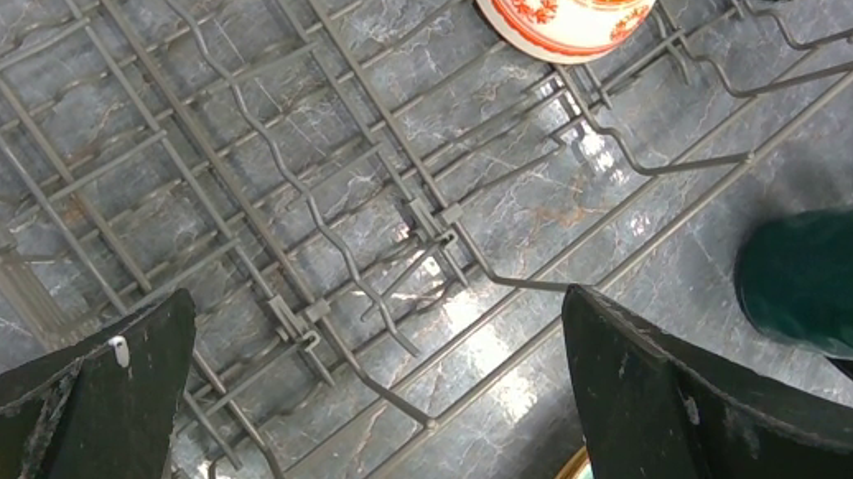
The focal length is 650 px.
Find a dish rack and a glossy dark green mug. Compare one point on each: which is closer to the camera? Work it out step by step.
Dish rack: at (162, 58), depth ≈ 30.2 cm
Glossy dark green mug: at (815, 272), depth ≈ 33.7 cm
Compare the depths: 30.2 < 33.7
Closer to the camera: dish rack
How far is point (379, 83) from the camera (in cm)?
33.3
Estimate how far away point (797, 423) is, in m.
0.072
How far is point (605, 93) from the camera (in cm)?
36.5
